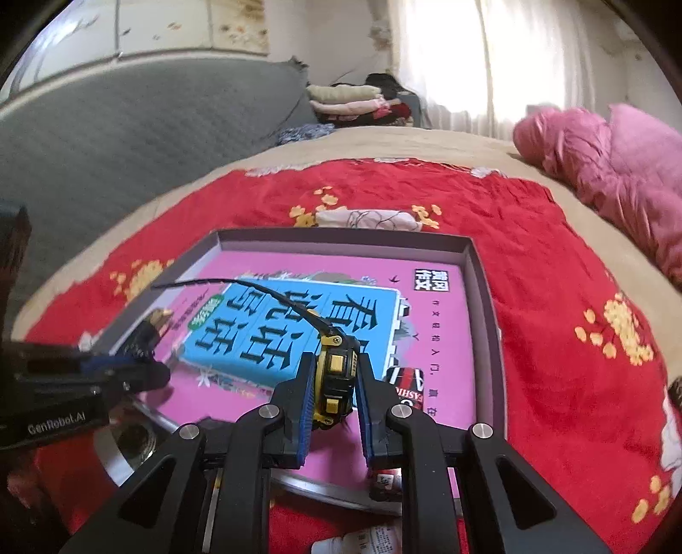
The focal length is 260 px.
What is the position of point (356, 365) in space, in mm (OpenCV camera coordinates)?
(8, 30, 103)

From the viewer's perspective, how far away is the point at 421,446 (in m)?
0.058

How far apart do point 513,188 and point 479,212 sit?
0.148 m

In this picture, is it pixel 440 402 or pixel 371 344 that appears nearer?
pixel 440 402

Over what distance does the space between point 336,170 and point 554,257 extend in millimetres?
452

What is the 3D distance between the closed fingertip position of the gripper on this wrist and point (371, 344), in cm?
5.5

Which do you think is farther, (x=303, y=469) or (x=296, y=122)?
(x=296, y=122)

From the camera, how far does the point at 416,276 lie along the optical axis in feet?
0.765

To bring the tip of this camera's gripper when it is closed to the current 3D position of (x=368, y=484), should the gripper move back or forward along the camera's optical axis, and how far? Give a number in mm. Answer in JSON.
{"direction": "back", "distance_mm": 24}

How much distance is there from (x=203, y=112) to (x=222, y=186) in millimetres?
554

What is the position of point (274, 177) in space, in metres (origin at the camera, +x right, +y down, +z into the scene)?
(-0.144, -0.267, 0.562)

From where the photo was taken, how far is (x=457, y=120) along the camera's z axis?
78.50 inches

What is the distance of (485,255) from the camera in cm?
25.7

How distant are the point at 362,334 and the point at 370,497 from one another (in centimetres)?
11.3

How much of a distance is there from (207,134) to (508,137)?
2.581 m

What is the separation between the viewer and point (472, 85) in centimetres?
162.6

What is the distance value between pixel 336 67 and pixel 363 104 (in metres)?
1.018

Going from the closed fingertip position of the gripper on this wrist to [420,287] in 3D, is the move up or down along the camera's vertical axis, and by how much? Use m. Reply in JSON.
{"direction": "up", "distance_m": 0.040}

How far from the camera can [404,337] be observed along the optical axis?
0.593 feet

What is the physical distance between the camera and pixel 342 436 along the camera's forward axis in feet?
0.423

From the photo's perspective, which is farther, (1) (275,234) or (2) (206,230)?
(2) (206,230)

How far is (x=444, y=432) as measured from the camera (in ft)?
0.222

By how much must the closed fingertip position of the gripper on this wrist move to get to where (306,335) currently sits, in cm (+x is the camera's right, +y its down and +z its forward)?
(-2.3, -0.5, 6.3)

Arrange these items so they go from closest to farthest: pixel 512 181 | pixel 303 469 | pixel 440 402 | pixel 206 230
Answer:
pixel 303 469
pixel 440 402
pixel 206 230
pixel 512 181

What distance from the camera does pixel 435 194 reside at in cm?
40.0

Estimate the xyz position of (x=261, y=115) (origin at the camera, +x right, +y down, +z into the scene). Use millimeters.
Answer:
(-380, -902, 1083)

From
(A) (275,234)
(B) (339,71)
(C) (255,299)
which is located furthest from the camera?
(B) (339,71)
